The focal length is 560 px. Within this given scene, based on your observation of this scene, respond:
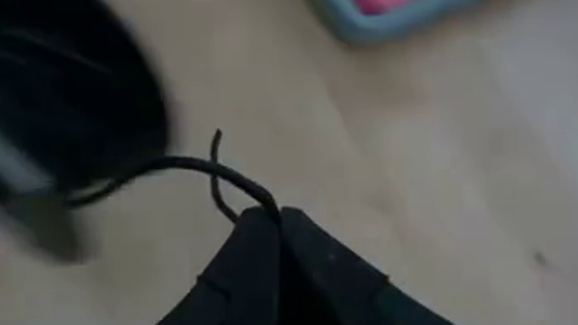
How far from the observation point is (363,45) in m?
0.276

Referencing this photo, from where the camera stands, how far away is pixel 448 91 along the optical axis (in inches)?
10.85

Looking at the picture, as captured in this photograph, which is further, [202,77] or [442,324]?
[202,77]

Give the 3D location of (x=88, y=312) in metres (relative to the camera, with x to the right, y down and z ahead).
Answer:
(-0.076, 0.057, 0.205)

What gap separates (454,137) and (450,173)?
1.8cm

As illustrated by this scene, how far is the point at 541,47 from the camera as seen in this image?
29.7 cm

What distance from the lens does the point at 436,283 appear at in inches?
9.41

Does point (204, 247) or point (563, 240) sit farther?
point (563, 240)

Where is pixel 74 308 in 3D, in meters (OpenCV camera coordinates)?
(-0.081, 0.055, 0.204)

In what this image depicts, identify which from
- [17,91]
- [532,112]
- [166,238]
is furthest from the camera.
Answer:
[532,112]

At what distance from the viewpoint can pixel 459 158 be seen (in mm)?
263

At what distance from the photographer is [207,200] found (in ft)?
0.757

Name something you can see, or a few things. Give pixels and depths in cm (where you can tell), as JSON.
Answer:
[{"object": "loose wire", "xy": [187, 163]}, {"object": "disc", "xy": [12, 84], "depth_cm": 11.6}]

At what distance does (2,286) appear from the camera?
0.660ft

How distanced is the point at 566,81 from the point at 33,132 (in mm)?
263

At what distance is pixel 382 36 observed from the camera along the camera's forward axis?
0.264 meters

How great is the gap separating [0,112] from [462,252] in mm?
194

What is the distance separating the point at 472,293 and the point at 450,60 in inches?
4.40
